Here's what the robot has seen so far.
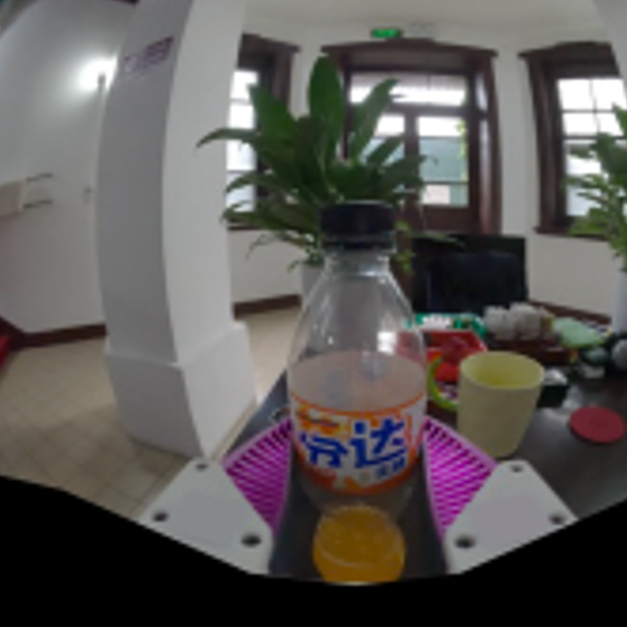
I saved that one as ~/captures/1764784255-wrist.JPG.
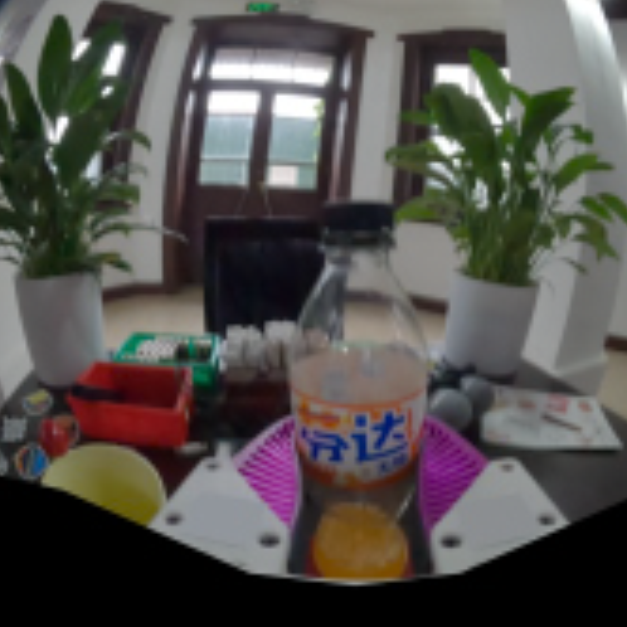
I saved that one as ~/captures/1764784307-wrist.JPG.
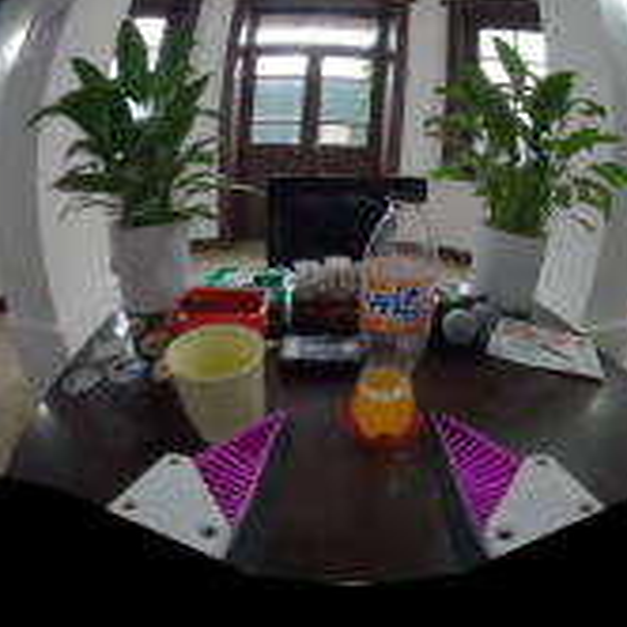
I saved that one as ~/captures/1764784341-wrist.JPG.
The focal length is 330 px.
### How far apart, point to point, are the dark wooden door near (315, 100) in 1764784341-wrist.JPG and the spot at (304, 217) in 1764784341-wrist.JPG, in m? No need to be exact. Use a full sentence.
Between the dark wooden door near (315, 100) in 1764784341-wrist.JPG and the spot at (304, 217) in 1764784341-wrist.JPG, the distance is 2.97 meters.

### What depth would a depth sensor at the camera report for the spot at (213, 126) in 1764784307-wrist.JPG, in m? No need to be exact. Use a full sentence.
The depth of the spot at (213, 126) in 1764784307-wrist.JPG is 3.13 meters.

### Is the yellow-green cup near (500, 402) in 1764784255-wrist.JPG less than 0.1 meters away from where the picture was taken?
no

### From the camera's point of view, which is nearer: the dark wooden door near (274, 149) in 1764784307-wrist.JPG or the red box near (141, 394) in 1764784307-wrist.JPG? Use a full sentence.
Between the red box near (141, 394) in 1764784307-wrist.JPG and the dark wooden door near (274, 149) in 1764784307-wrist.JPG, the nearer to the camera turns out to be the red box.

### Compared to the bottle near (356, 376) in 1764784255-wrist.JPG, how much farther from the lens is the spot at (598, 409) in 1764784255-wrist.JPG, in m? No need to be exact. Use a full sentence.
The spot at (598, 409) in 1764784255-wrist.JPG sits deeper in the scene than the bottle near (356, 376) in 1764784255-wrist.JPG, by 0.21 meters.

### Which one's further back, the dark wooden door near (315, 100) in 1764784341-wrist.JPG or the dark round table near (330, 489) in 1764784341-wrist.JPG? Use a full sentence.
Of the dark wooden door near (315, 100) in 1764784341-wrist.JPG and the dark round table near (330, 489) in 1764784341-wrist.JPG, the camera is farther from the dark wooden door.

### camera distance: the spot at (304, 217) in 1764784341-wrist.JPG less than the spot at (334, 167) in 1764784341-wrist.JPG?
yes

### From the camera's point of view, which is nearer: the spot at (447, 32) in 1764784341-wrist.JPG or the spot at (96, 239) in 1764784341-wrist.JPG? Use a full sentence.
Of the spot at (96, 239) in 1764784341-wrist.JPG and the spot at (447, 32) in 1764784341-wrist.JPG, the one nearer the lens is the spot at (96, 239) in 1764784341-wrist.JPG.

